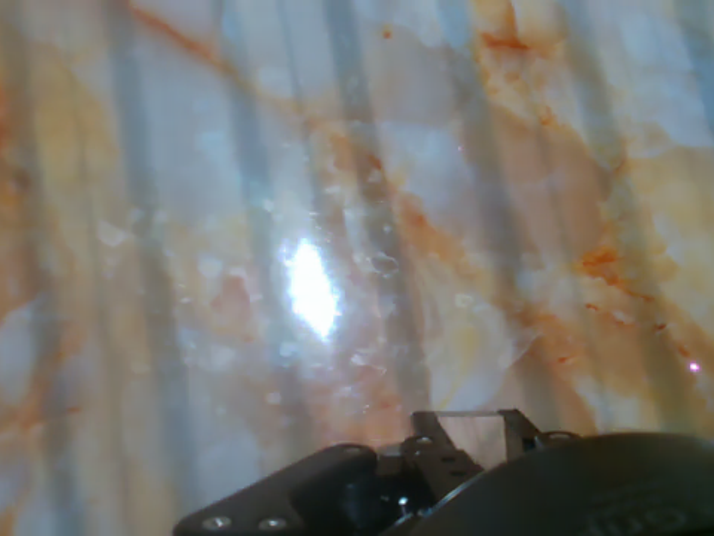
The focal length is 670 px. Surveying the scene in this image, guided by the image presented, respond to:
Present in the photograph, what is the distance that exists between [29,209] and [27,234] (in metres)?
0.010

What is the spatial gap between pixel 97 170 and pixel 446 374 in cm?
16.0

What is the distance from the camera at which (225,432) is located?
0.253 m

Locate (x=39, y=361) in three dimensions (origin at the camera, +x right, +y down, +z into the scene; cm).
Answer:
(-12.3, 3.6, 26.1)

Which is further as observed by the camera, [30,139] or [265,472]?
[30,139]

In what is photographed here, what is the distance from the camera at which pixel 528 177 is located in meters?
0.260

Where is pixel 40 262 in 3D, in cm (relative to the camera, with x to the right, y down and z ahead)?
(-12.5, -0.2, 26.6)

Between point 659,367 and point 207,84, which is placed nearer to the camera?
point 659,367

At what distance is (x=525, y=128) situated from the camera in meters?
0.262

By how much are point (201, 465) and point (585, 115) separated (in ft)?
0.649

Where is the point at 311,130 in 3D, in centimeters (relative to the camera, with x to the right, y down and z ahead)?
(-1.8, -5.5, 26.8)

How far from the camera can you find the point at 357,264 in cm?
25.9

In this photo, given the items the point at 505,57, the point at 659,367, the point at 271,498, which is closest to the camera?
the point at 271,498

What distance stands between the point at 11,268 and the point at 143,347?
2.48 inches

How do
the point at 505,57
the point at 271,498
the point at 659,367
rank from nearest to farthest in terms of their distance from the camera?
the point at 271,498, the point at 659,367, the point at 505,57

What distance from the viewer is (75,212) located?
10.58 inches

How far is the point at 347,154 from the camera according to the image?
10.46 inches

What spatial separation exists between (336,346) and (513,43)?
0.138 metres

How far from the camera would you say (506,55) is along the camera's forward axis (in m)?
0.267

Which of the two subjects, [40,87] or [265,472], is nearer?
[265,472]

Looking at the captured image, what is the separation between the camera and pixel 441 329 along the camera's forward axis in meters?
0.253

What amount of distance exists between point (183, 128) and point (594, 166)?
0.162 meters

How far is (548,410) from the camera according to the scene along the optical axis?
0.247 m
